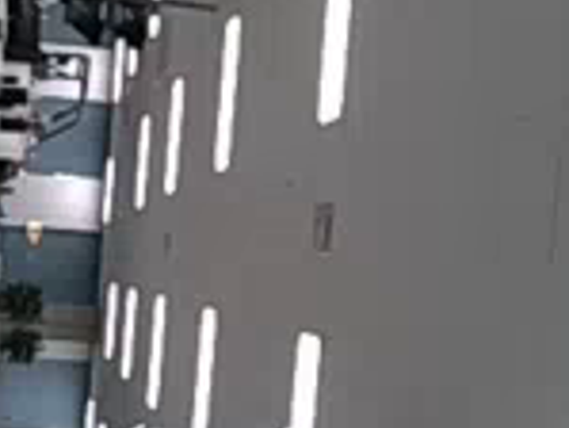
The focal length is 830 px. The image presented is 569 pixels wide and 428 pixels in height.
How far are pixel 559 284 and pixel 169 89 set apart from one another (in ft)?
18.789

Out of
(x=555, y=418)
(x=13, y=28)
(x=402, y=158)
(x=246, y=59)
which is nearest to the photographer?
(x=555, y=418)

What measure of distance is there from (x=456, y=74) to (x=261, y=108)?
2396 mm

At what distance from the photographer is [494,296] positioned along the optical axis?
292.2cm

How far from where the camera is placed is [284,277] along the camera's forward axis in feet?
16.022

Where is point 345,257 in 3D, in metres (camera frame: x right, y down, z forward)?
(0.271, 0.216, 4.110)

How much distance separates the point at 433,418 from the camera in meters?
3.183

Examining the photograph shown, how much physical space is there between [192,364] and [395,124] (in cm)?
335.9

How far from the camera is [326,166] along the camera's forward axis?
14.566ft

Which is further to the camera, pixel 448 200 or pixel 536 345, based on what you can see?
pixel 448 200

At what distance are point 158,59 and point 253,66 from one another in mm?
2707

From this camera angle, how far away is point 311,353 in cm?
432.6

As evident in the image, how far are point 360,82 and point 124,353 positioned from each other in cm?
510.7

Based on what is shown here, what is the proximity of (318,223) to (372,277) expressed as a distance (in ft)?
2.443

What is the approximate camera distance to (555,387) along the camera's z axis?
258.0cm

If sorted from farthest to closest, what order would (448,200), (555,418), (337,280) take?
1. (337,280)
2. (448,200)
3. (555,418)

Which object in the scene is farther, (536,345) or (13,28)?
(13,28)

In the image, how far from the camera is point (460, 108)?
3.274 meters

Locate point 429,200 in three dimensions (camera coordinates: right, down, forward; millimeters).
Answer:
(530, -43, 3390)

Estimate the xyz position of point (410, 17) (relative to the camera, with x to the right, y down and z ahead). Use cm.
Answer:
(49.3, -81.1, 373.7)

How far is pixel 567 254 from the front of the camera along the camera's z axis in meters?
2.614

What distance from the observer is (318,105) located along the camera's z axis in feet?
15.199
